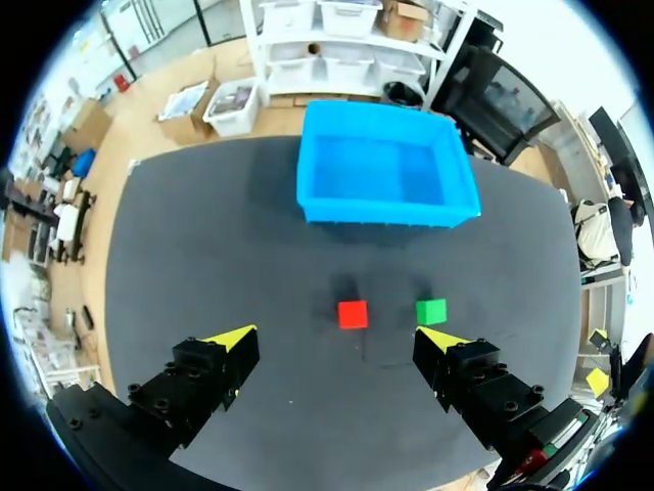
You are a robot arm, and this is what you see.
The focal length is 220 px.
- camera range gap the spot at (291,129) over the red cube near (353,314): 92.6 centimeters.
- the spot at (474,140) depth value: 108.5 centimeters.
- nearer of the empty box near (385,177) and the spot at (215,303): The spot at (215,303).
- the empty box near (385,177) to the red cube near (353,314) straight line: 20.3 centimeters.
